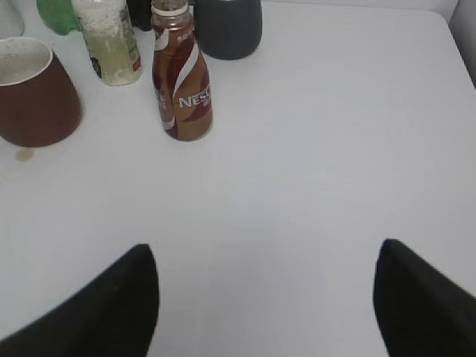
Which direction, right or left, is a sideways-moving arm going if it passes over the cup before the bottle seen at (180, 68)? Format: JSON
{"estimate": "right"}
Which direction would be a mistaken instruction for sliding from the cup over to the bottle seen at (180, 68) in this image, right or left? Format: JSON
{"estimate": "left"}
